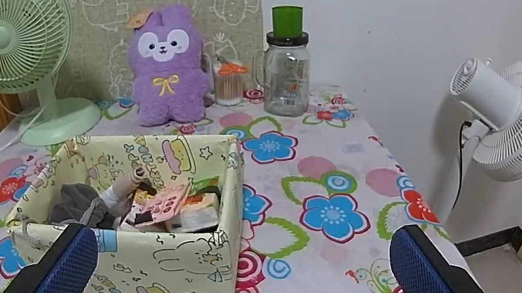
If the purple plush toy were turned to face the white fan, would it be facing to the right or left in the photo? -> Right
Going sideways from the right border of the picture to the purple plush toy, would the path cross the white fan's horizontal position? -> Yes
